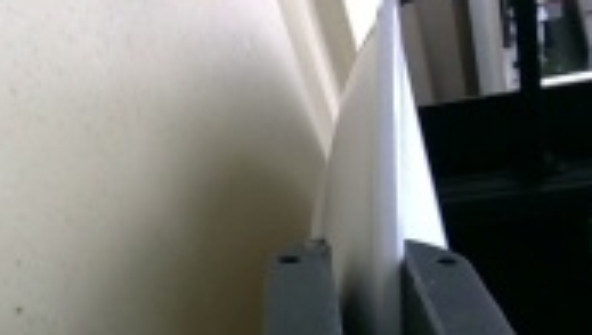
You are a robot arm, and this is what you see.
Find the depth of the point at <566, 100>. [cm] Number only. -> 136.9
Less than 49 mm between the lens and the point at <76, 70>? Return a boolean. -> false
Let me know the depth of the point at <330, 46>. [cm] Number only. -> 25.9
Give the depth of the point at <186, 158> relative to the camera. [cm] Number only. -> 14.7
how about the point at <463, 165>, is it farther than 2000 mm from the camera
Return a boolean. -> false
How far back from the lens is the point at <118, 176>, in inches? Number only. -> 4.7
